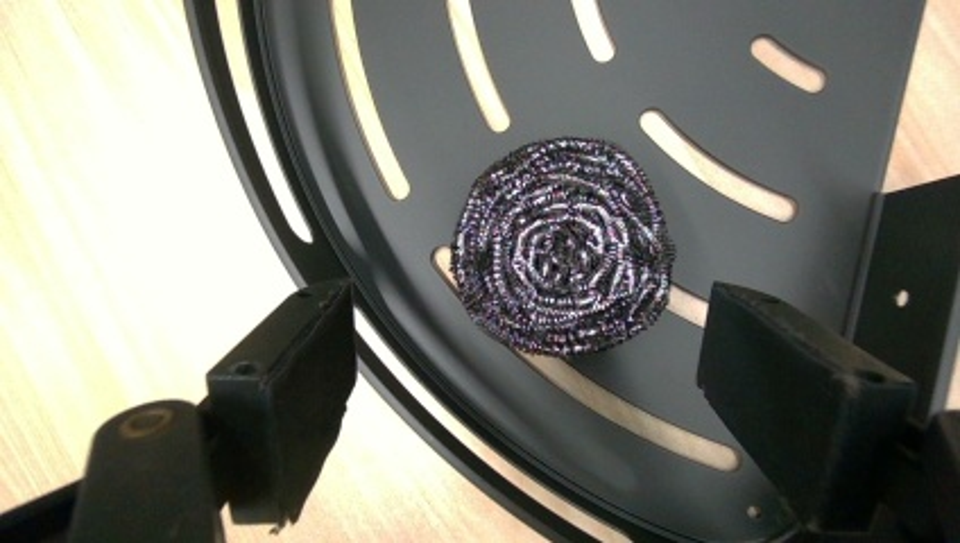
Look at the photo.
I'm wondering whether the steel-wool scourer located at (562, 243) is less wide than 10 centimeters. yes
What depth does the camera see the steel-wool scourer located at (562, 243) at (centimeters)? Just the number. 12.2
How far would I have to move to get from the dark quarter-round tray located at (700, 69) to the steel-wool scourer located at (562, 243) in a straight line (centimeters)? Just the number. 8.2
